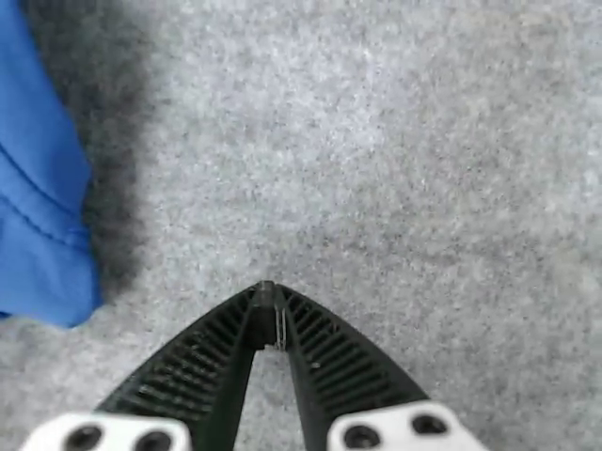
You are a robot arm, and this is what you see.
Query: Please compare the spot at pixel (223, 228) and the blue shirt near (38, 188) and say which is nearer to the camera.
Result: Pretty sure it's the blue shirt near (38, 188).
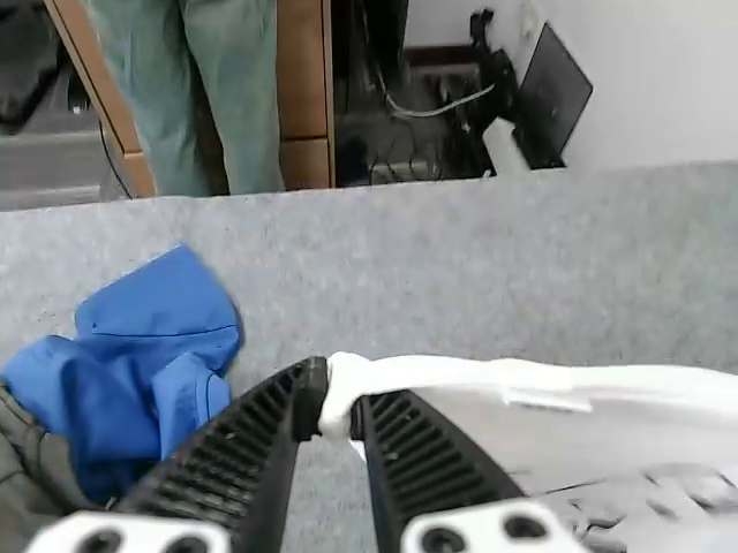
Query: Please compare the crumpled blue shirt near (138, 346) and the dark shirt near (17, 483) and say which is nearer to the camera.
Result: Pretty sure it's the dark shirt.
